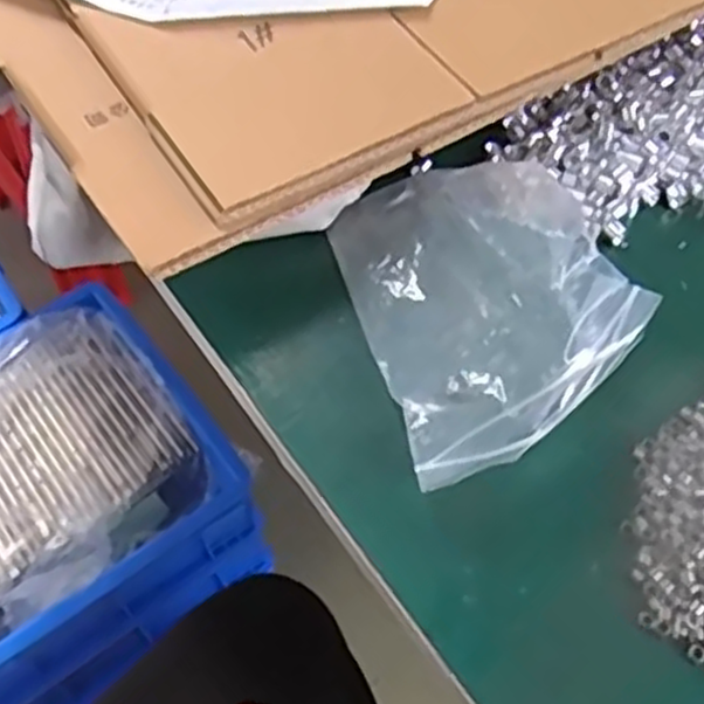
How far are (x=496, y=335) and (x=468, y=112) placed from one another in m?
0.138

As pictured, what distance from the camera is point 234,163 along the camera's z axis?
1.532 feet

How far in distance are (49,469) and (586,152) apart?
55.9cm

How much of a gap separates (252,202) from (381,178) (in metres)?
0.099

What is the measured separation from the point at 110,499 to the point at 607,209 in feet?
1.682

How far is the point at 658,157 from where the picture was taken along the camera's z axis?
53.2 centimetres

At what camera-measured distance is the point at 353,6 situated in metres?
0.538

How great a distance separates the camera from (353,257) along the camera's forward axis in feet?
1.684

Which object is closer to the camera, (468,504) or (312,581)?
(468,504)

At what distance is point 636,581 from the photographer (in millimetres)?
400

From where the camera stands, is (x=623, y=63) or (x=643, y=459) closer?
(x=643, y=459)

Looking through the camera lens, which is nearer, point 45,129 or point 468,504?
point 468,504

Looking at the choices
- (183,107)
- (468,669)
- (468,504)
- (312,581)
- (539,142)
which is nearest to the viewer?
(468,669)

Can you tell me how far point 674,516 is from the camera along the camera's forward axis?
410 millimetres

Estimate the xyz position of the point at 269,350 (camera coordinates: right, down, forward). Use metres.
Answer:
(-0.045, -0.001, 0.482)

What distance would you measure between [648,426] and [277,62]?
0.952ft

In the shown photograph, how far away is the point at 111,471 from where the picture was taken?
0.821m

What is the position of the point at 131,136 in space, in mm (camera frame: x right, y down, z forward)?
(-124, -122, 496)

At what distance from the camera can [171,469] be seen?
82.2cm

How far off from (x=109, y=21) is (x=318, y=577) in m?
0.661

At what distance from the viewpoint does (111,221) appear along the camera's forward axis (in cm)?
45.6

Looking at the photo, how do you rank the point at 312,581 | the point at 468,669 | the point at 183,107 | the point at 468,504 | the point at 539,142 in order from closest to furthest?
the point at 468,669, the point at 468,504, the point at 183,107, the point at 539,142, the point at 312,581

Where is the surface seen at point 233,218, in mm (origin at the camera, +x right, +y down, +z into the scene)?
(-62, -70, 458)
